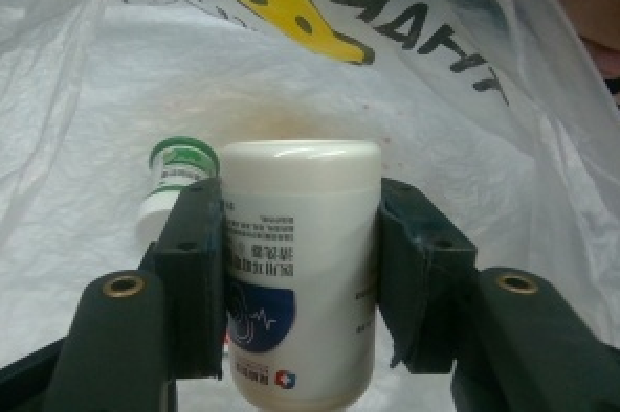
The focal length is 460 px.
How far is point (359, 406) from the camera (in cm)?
19.8
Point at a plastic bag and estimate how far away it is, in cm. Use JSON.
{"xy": [9, 99], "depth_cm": 29.3}
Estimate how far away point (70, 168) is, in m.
0.26
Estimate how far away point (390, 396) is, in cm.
20.2
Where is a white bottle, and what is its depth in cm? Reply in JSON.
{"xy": [300, 185], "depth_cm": 8.6}
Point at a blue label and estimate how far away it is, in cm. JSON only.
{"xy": [260, 306], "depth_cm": 9.3}
